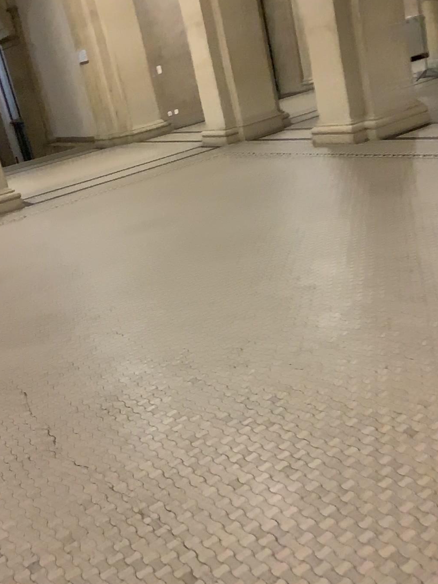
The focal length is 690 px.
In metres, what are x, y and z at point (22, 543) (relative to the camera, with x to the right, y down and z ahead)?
(-0.62, 0.78, 2.20)

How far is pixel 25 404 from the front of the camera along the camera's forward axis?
3148 millimetres

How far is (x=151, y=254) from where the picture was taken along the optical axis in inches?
195

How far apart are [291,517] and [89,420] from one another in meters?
1.11

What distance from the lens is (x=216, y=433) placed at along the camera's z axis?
256 centimetres

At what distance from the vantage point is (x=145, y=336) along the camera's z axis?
359 cm

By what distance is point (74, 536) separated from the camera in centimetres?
217

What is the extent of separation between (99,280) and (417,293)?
2208 millimetres

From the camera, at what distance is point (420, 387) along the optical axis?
2.54 m

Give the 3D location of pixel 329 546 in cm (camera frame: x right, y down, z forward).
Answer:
(30, 69, 190)

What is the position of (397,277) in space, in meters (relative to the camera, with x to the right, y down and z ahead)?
(0.93, -0.07, 3.58)

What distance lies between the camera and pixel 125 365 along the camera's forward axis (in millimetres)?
3307

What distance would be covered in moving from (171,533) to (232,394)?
802 mm

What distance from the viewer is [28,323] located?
418cm

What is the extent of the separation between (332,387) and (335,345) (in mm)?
365

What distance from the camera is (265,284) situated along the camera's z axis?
391 centimetres
